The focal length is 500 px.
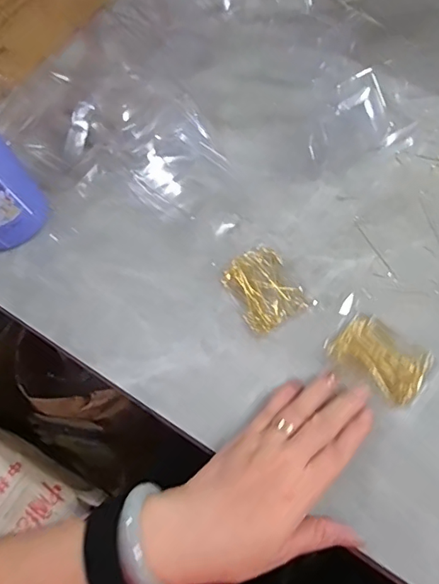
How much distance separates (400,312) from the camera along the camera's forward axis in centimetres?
39.2

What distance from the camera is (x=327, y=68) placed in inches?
20.13

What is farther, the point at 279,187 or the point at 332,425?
the point at 279,187

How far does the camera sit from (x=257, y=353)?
15.77 inches

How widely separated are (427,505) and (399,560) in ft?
0.133

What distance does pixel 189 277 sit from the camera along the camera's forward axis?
1.432 ft

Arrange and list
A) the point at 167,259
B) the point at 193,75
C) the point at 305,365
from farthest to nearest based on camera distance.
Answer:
the point at 193,75
the point at 167,259
the point at 305,365

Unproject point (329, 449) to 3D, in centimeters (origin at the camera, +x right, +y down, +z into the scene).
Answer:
(7.5, 10.7, 33.6)

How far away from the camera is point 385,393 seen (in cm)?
35.8

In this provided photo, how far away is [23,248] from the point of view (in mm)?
476

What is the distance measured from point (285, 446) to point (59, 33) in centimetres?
50.0

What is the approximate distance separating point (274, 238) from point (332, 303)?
7.9 centimetres

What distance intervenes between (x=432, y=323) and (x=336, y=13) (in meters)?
0.358

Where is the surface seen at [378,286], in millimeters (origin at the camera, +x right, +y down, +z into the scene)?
(133, -5, 406)

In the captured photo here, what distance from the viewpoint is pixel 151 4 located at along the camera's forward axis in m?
0.532

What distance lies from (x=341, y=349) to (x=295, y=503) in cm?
11.9

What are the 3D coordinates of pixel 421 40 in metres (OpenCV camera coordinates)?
(0.213, -0.265, 0.508)

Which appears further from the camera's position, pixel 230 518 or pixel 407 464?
pixel 407 464

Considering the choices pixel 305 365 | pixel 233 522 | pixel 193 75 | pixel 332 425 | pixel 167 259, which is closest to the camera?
pixel 233 522

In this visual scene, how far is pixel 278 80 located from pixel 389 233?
213 mm

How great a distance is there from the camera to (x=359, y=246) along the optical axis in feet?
1.390

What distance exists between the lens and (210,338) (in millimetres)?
409

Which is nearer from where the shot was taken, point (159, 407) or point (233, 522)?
point (233, 522)
